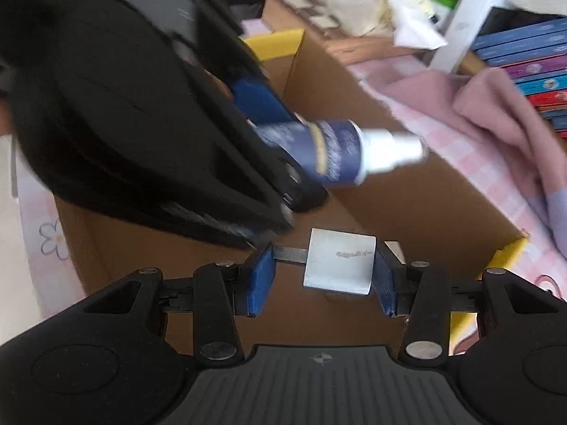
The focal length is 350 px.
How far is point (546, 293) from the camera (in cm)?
7.1
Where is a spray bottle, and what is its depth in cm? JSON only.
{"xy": [336, 153], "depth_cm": 16.4}
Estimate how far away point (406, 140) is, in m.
0.194
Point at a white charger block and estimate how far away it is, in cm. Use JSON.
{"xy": [340, 265], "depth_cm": 12.9}
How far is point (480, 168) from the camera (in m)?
0.416
